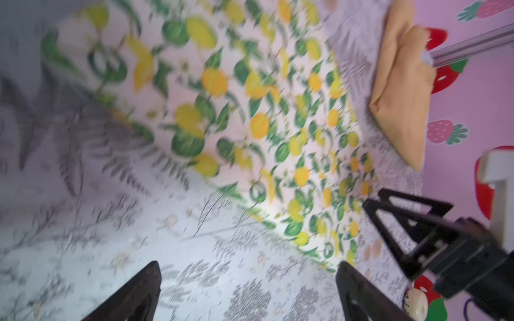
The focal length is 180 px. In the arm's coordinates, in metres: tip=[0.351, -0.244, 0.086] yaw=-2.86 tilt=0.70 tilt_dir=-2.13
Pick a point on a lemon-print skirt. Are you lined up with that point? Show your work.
Lemon-print skirt: pixel (220, 77)
Where the gripper would land if lowered straight down: (199, 226)
Error right in the image ≈ 0.012 m
Error up in the image ≈ 0.121 m
Image right, in the arm's axes = (cos(yaw), sin(yaw)) = (cos(-2.86), sin(-2.86)) = (-0.961, -0.278)
Image up, in the arm's axes = (-sin(yaw), cos(yaw)) = (0.278, -0.961)
Move = error right · image right + error up · image up = 0.012 · (-0.961, -0.278) + 0.121 · (0.278, -0.961) = (0.022, -0.120) m
Goal = tip + move = (0.351, -0.244) + (0.022, -0.120) = (0.373, -0.364) m
Distance to move = √(0.022² + (-0.120)²) = 0.122 m
Lined up (within 0.02 m)? 0.122 ≥ 0.02, so no
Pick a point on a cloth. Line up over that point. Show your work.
Cloth: pixel (404, 77)
Where the gripper would land if lowered straight down: (199, 226)
Error right in the image ≈ 0.333 m
Error up in the image ≈ 0.188 m
Image right, in the arm's axes = (cos(yaw), sin(yaw)) = (cos(-2.86), sin(-2.86)) = (-0.961, -0.278)
Image up, in the arm's axes = (-sin(yaw), cos(yaw)) = (0.278, -0.961)
Move = error right · image right + error up · image up = 0.333 · (-0.961, -0.278) + 0.188 · (0.278, -0.961) = (-0.268, -0.273) m
Goal = tip + move = (0.351, -0.244) + (-0.268, -0.273) = (0.083, -0.517) m
Distance to move = √((-0.268)² + (-0.273)²) = 0.383 m
Lined up before moving (within 0.02 m)? 0.383 ≥ 0.02, so no
